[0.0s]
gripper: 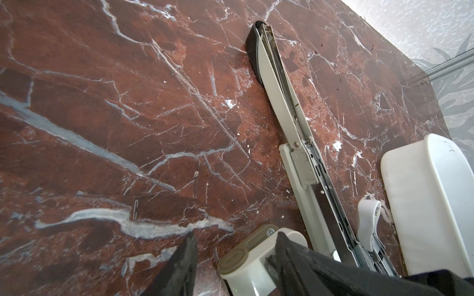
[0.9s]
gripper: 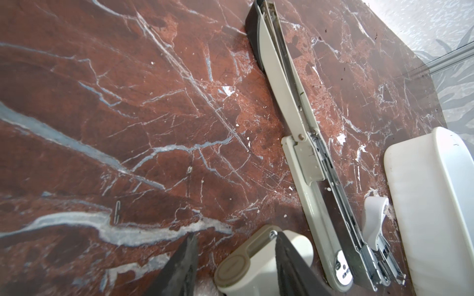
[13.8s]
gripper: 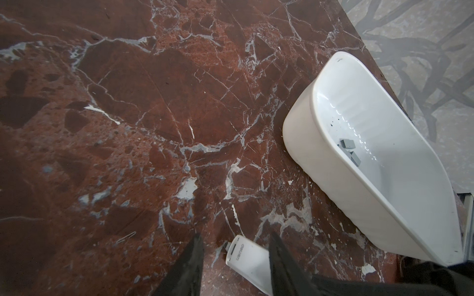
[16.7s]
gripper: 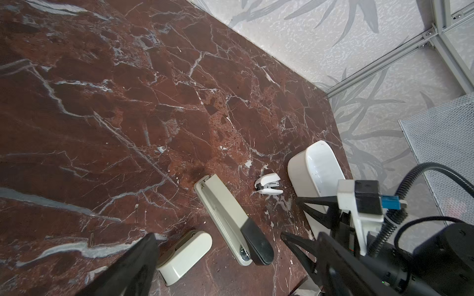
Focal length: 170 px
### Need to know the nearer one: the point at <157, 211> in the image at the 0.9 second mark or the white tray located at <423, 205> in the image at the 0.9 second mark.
the point at <157, 211> in the image at the 0.9 second mark

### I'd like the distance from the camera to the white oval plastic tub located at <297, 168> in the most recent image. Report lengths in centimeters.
39 centimetres

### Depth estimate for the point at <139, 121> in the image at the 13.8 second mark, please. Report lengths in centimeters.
15 centimetres

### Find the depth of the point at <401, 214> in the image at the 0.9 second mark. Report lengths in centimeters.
24 centimetres

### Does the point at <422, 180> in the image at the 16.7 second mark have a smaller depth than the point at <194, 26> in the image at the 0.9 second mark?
no

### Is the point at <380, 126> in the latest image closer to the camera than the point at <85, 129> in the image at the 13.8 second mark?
no

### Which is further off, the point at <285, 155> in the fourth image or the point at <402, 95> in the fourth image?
the point at <402, 95> in the fourth image

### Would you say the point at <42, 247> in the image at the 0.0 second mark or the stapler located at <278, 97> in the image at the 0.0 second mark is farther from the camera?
the stapler located at <278, 97> in the image at the 0.0 second mark

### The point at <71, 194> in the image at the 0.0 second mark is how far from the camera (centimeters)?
11 centimetres

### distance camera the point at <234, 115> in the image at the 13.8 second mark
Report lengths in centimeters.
19 centimetres

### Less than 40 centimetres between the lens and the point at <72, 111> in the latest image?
yes

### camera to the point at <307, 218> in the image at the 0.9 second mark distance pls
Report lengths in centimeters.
17 centimetres

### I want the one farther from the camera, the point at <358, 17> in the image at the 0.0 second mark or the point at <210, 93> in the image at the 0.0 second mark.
the point at <358, 17> in the image at the 0.0 second mark

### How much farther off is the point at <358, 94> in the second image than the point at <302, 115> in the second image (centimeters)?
12 centimetres

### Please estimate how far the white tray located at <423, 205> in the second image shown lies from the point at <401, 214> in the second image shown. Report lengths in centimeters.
3 centimetres

